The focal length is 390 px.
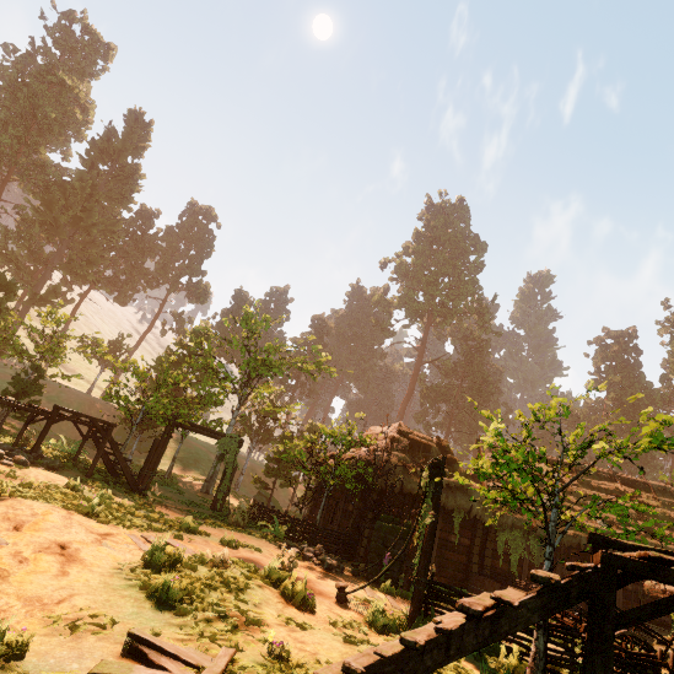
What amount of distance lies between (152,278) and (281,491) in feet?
106

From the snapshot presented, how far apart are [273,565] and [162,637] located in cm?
378

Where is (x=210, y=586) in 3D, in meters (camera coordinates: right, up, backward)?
(-2.06, -4.10, -6.23)

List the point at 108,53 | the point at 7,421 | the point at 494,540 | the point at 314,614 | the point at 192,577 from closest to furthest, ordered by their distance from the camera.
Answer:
the point at 192,577, the point at 314,614, the point at 494,540, the point at 7,421, the point at 108,53

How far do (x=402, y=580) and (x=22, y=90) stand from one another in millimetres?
55056

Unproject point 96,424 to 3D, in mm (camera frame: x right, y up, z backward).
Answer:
(-8856, -3273, -14464)

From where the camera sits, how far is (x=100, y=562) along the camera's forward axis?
6325 millimetres

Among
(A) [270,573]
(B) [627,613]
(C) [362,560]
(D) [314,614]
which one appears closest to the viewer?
(B) [627,613]

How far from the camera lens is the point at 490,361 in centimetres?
6503

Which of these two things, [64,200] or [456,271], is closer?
[64,200]

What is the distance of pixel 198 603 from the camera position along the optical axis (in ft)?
18.2

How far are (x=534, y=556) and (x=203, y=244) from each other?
175 ft

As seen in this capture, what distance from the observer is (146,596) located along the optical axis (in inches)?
215

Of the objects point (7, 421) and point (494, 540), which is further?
point (7, 421)

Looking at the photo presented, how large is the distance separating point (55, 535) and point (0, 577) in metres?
1.91

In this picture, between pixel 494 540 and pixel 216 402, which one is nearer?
pixel 494 540

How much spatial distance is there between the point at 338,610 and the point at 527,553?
1415 cm

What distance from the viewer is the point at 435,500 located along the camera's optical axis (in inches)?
357

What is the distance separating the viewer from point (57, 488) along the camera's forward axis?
10774mm

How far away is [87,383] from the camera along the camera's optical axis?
54.6 metres

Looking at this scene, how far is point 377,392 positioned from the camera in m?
67.4

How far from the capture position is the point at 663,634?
15183 mm

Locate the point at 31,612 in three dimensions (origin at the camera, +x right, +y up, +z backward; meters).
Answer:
(-3.48, -3.15, -4.36)
